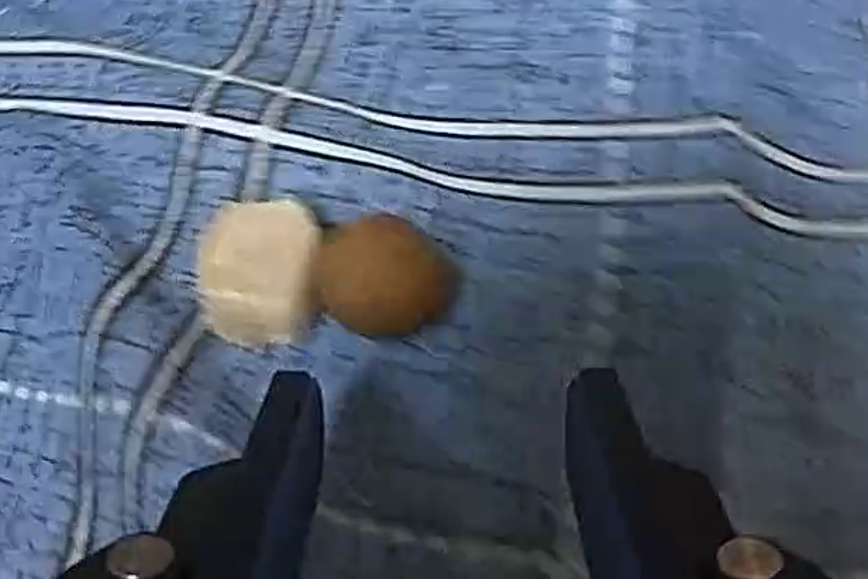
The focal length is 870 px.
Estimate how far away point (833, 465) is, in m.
0.119
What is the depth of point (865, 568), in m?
0.108
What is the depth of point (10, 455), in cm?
13.0
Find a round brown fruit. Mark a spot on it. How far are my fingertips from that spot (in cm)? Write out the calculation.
Where the fingertips would meet: at (445, 419), depth ≈ 12.9 cm
Round brown fruit: at (381, 274), depth ≈ 13.3 cm
Ahead = object depth - fingertip depth = 13.3 - 12.9 = 0.4 cm
Right of the fingertips ≈ -1.0 cm
Down from the fingertips ≈ -2.2 cm
Straight-line distance = √(ahead² + right² + down²) = √(0.4² + (-1.0)² + (-2.2)²) = 2.4 cm
